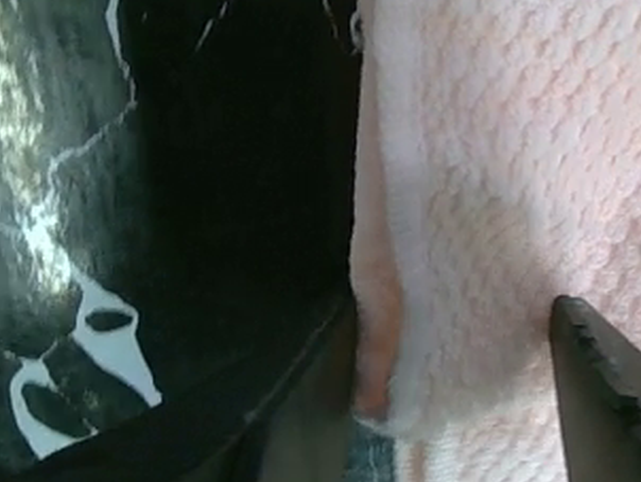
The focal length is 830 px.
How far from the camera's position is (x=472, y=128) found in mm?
131

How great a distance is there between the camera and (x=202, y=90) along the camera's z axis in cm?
13.6

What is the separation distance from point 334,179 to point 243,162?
0.051ft

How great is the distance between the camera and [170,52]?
0.437ft

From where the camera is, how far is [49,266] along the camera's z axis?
0.472ft

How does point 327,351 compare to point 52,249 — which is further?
point 52,249

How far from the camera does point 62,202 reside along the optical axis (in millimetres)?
140

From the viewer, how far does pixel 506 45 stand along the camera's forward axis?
0.127 m

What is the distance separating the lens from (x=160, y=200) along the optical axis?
5.59 inches

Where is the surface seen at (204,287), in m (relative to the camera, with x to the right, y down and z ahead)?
(-0.019, 0.008, 0.149)

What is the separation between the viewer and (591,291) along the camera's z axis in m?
0.145

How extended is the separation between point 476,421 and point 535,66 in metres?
0.068

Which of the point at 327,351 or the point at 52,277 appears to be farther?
the point at 52,277

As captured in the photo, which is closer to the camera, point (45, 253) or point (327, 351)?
point (327, 351)

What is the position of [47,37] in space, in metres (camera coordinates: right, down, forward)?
(-0.040, -0.030, 0.130)

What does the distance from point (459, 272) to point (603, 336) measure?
0.099ft

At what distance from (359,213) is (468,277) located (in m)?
0.022

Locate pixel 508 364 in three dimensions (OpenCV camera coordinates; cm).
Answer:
(3.4, 2.2, 14.7)

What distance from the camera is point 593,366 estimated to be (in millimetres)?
103

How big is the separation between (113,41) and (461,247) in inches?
2.49

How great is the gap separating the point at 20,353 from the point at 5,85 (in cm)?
4.5
